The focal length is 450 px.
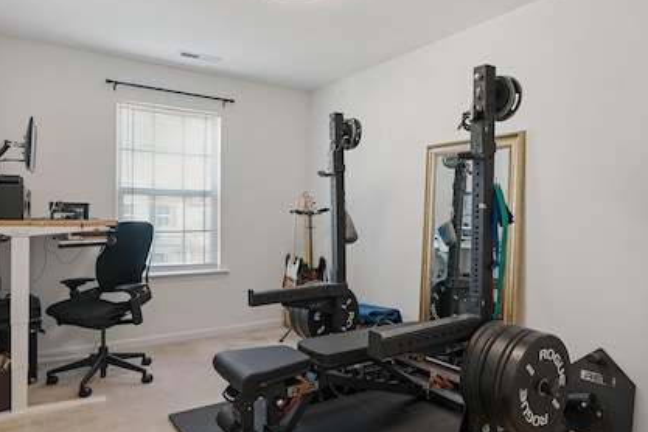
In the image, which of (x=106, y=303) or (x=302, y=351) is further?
(x=106, y=303)

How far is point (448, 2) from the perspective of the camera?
306 centimetres

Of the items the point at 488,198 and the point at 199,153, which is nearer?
the point at 488,198

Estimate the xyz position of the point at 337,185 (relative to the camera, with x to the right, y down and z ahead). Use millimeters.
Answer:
(112, -228, 3432)

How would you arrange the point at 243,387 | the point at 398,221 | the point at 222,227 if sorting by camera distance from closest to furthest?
the point at 243,387 < the point at 398,221 < the point at 222,227

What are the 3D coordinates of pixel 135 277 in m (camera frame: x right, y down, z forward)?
(-1.48, 0.49, 3.63)

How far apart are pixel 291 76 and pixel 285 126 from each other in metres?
0.61

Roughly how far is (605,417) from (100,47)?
471 centimetres

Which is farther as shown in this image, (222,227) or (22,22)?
(222,227)

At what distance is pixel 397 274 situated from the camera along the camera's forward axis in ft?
13.6

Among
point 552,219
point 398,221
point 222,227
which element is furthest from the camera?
point 222,227

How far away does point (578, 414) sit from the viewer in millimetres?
2637

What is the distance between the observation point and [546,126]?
2959mm

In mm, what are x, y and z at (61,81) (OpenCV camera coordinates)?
(-2292, -1175, 4088)

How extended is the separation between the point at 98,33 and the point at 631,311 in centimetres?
429

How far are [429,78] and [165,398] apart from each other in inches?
127

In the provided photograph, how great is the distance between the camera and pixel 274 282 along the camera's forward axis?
17.1 ft

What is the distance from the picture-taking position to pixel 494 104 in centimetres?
235

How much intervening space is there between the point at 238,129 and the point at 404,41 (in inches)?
80.8

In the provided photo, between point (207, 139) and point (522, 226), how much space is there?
10.8 ft

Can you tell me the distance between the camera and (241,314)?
497 centimetres

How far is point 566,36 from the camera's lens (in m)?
2.85

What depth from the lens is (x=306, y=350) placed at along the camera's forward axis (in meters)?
2.51
